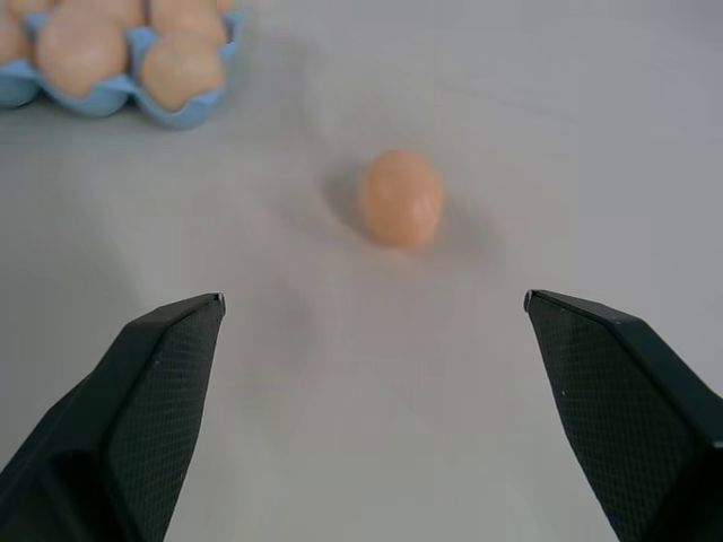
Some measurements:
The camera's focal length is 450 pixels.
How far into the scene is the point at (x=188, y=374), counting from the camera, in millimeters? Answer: Estimated at 82 mm.
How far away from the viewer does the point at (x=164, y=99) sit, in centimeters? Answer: 23.3 cm from the camera.
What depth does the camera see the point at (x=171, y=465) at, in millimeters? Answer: The depth is 73 mm.
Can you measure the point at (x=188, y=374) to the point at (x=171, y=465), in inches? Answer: Best guess: 0.6 in.
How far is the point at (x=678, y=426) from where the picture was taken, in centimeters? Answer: Roughly 5.9 cm.
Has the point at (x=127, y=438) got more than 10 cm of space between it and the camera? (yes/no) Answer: No.
